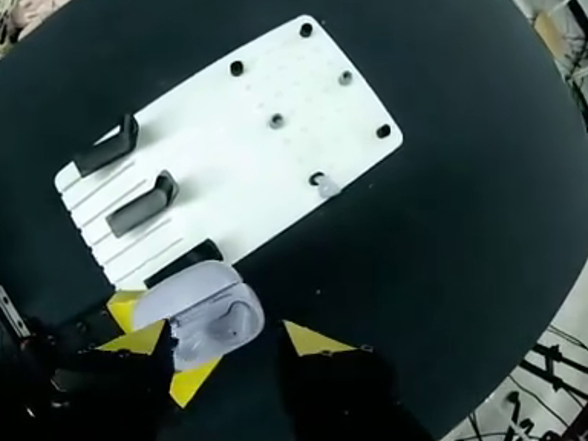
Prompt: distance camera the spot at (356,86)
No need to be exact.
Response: 28 centimeters.

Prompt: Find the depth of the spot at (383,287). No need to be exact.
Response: 30 centimeters.

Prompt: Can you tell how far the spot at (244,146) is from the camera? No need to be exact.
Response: 27 centimeters.

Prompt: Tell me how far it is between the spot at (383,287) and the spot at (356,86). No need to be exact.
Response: 19 centimeters.

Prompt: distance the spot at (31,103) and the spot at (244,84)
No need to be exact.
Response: 23 centimeters.

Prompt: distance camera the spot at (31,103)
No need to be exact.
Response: 24 centimeters.

